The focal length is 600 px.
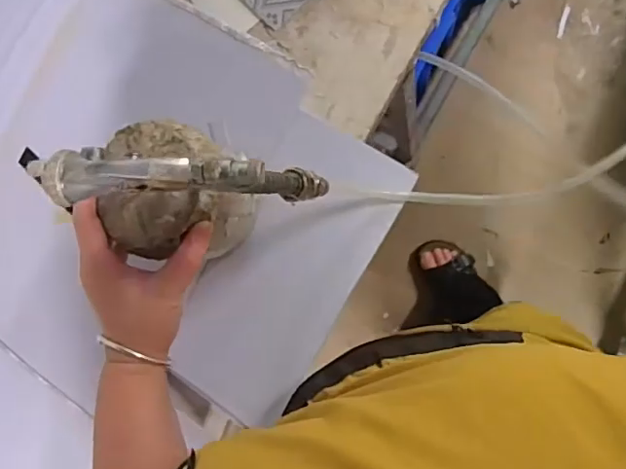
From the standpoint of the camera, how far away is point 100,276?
0.408 metres

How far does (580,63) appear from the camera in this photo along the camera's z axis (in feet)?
3.875

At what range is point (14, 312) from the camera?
1.845 ft

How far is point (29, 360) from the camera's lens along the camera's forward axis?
0.563 m

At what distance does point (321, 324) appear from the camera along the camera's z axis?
0.515 metres

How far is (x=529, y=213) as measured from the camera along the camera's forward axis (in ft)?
3.935

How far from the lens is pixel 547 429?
8.11 inches

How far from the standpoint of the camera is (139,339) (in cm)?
41.7
